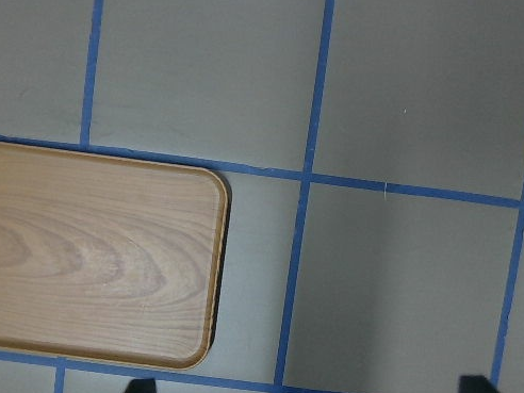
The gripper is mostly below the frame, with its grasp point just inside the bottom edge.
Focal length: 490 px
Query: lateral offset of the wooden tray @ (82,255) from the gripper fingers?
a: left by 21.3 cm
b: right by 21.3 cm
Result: a
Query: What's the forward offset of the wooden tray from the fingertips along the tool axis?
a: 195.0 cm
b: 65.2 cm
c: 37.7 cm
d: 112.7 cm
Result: c
